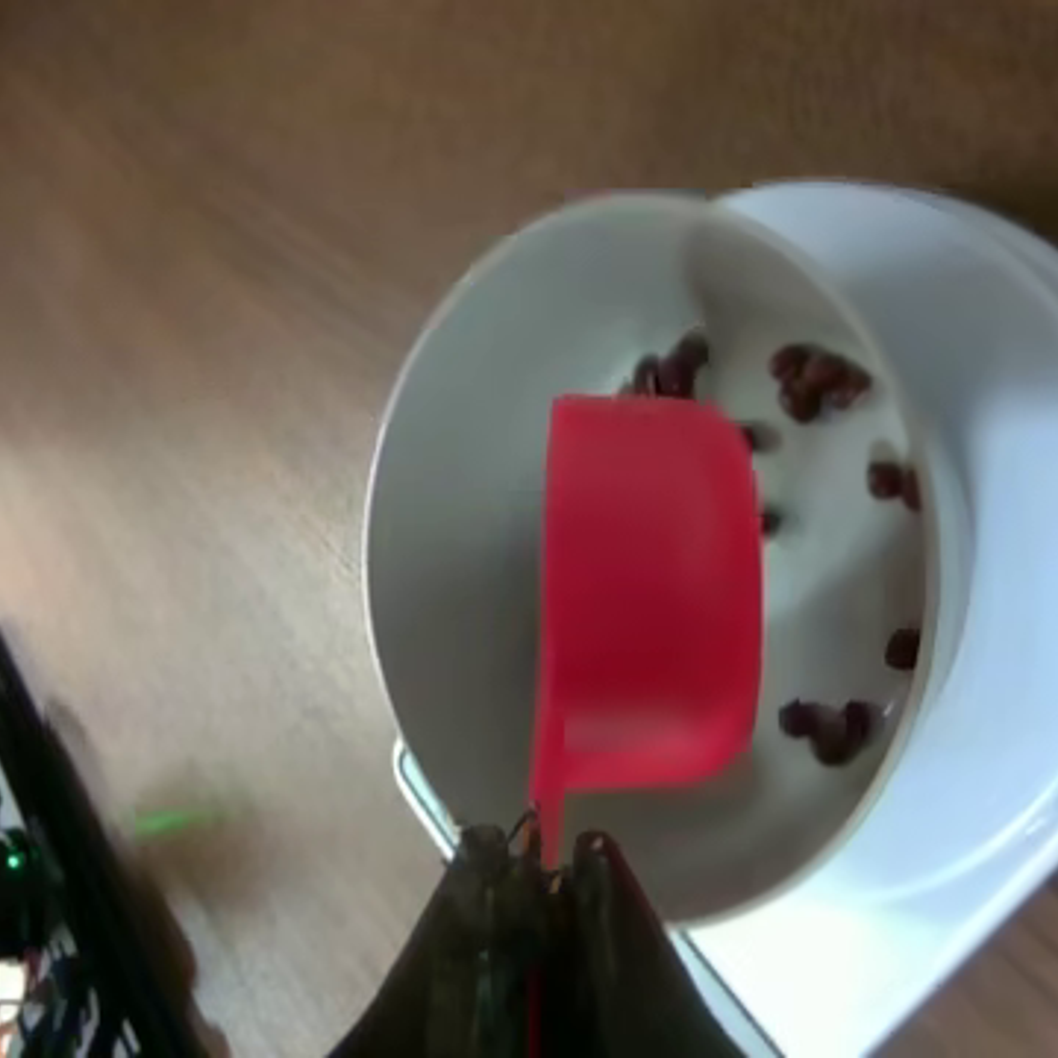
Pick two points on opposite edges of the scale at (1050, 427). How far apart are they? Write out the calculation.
True size ≈ 14.7 cm
Opposite edges: (929, 990), (976, 210)
Size in pixels = √((976 - 929)² + (990 - 210)²) = 781 px
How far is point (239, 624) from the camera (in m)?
0.402
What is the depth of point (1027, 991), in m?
0.192
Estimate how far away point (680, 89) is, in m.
0.251
